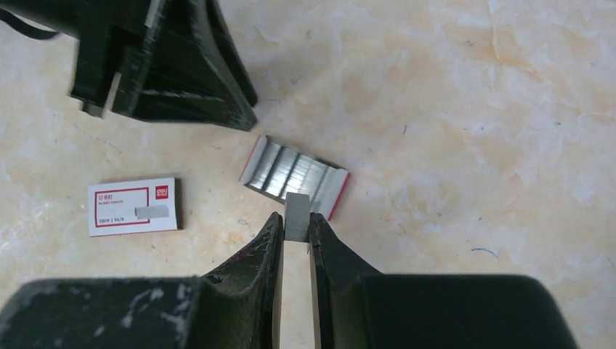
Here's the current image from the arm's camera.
In terms of distance to the camera, between the surface at 176,17 and the surface at 383,90 the larger belongs to the surface at 383,90.
Looking through the camera, the surface at 237,248 is about 234mm away.
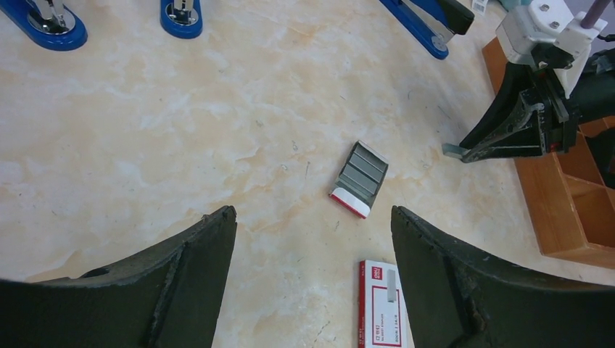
In terms of distance to the camera, between the surface at 521,101 and the surface at 425,193 the larger belongs to the surface at 425,193.
Looking through the camera, the surface at 274,193 is about 263mm away.
